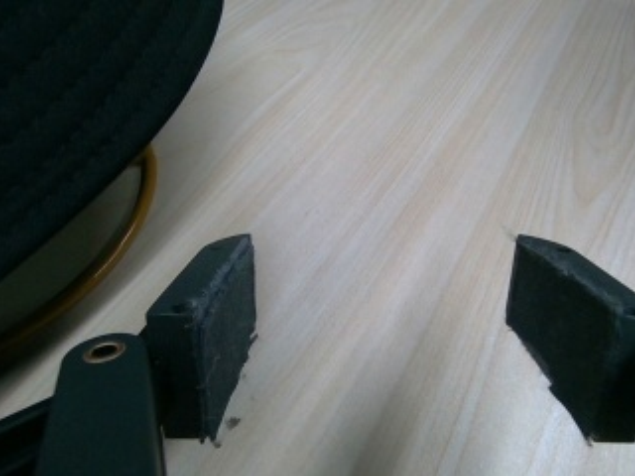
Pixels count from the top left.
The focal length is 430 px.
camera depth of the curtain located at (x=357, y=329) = curtain not found
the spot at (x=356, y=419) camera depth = 13 centimeters
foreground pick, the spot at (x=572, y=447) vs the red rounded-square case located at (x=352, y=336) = can't see any red rounded-square case
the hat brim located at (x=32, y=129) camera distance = 10 centimeters
